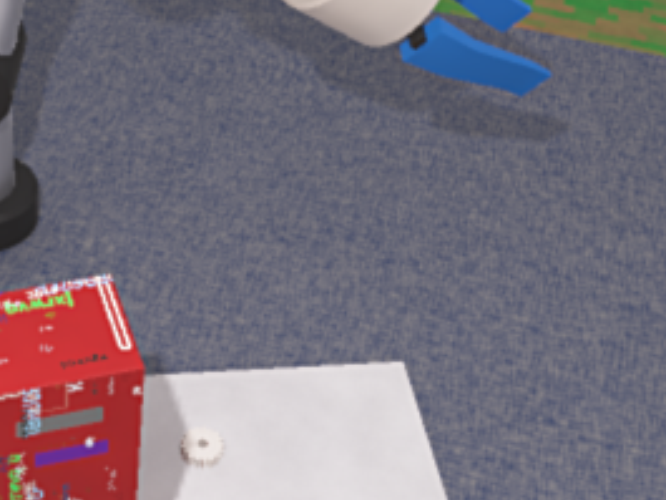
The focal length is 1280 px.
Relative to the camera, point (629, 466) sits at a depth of 32.7 inches.
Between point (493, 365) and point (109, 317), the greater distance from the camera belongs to point (493, 365).
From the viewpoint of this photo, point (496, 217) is 38.8 inches away.
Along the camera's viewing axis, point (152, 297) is 34.4 inches out.
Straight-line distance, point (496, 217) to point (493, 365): 5.9 inches.
